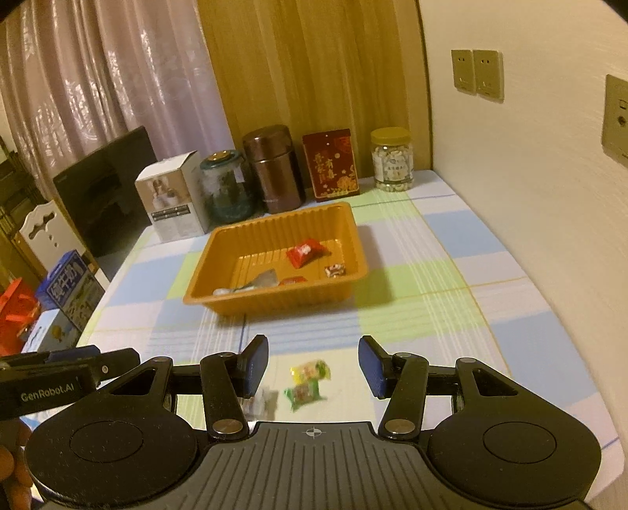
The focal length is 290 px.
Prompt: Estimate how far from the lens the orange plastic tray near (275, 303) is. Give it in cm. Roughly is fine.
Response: 43 cm

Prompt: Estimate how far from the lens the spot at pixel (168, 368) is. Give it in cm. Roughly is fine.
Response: 8 cm

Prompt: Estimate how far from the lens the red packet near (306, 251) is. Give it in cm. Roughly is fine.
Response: 51 cm

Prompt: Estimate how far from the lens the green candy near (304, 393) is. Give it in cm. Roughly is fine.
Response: 32 cm

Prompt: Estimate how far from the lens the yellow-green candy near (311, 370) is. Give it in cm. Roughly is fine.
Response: 34 cm

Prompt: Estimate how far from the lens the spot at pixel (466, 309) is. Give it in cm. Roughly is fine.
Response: 37 cm

